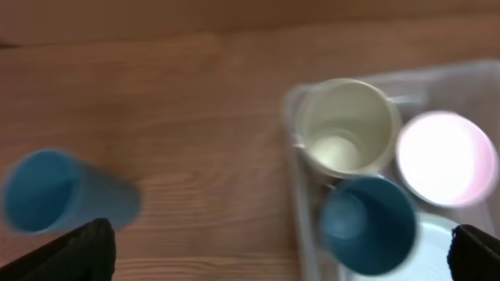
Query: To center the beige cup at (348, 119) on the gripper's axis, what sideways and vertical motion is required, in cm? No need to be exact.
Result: 8 cm to the right, 12 cm down
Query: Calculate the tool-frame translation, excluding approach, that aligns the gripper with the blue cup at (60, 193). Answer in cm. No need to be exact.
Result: 28 cm to the left, 20 cm down
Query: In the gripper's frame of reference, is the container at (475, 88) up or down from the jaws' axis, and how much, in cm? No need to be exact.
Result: 8 cm down
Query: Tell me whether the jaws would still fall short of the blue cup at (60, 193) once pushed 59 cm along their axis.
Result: no
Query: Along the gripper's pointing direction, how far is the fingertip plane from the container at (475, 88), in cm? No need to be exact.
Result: around 33 cm
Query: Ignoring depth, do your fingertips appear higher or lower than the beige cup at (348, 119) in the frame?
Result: lower
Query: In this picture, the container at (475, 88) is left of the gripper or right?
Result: right
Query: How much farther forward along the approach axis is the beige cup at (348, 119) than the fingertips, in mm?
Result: around 305 mm
